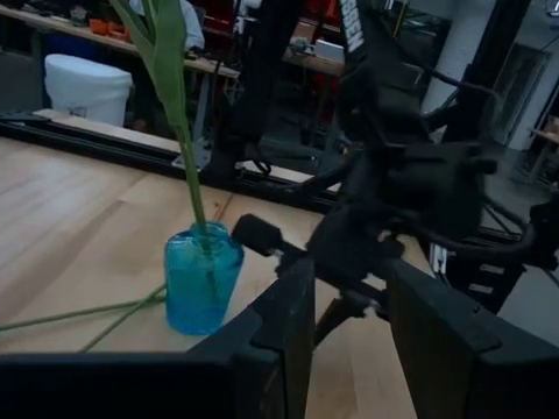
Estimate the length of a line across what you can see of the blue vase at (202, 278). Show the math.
Real size ≈ 5.9 cm
Edges: (165, 278), (236, 278)
Size in the image = 236 − 165 = 71 px
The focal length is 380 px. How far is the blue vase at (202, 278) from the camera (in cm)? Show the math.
Distance from the camera = focal length × real size ÷ size in the image = 380 × 5.9 ÷ 71 = 31.6 cm
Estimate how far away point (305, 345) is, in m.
0.08
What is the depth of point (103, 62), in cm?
242.6
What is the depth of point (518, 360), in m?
0.06
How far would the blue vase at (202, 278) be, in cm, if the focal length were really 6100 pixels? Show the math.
Distance from the camera = focal length × real size ÷ size in the image = 6100 × 5.9 ÷ 71 = 506.9 cm
